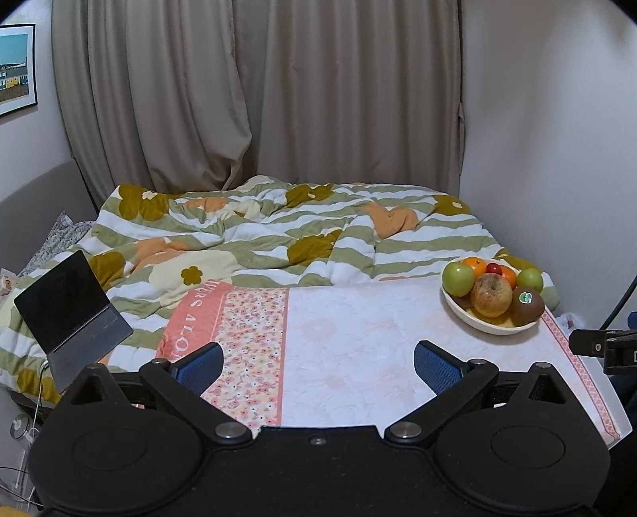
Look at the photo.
Tell which is farther away: pixel (390, 265) or pixel (299, 337).
Answer: pixel (390, 265)
Tell which is farther away: pixel (292, 232) or pixel (459, 151).
Answer: pixel (459, 151)
Tell which is farther away: pixel (135, 179) or pixel (487, 90).
Answer: pixel (135, 179)
Pixel (396, 204) is how far from the camera?
Answer: ~1.223 metres
How far are pixel (487, 90) and pixel (396, 204) from each other?
Answer: ~0.717 metres
Using depth, how far is pixel (459, 151) from pixel (390, 265)?
Answer: ~0.916 metres
